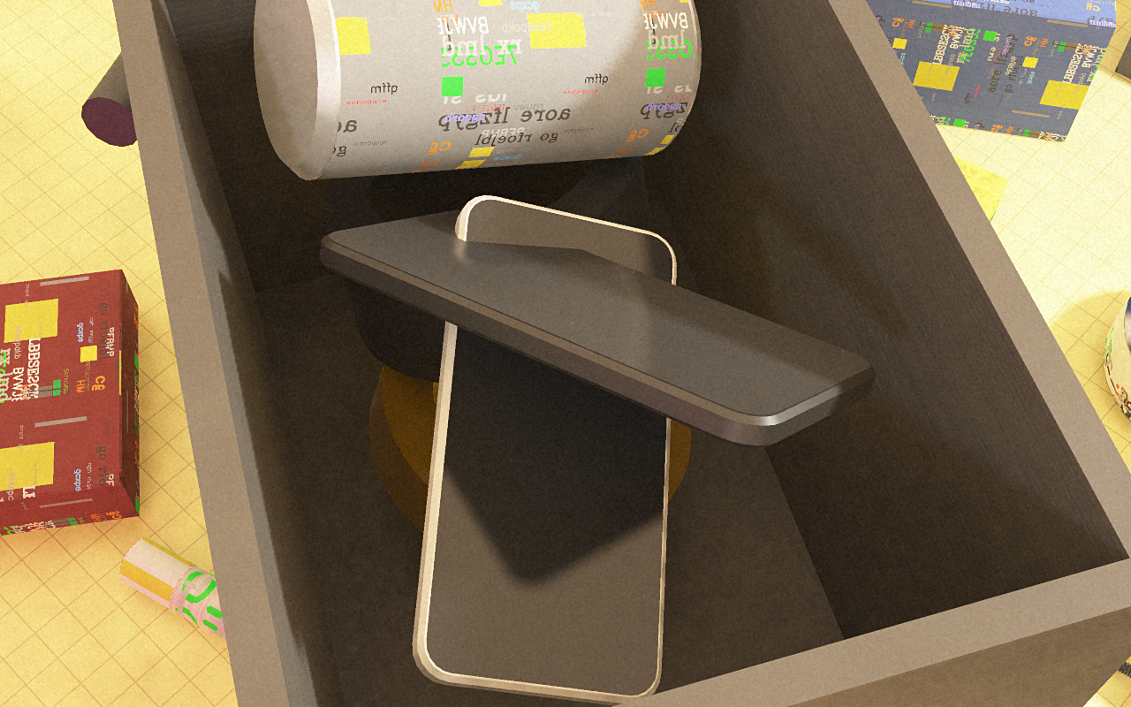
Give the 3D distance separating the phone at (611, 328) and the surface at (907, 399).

approx 0.101m

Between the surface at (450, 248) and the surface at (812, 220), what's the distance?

I'd say 0.122m.

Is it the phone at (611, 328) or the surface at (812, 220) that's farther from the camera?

The surface at (812, 220), it's more distant.

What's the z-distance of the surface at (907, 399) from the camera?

That's 0.416m.

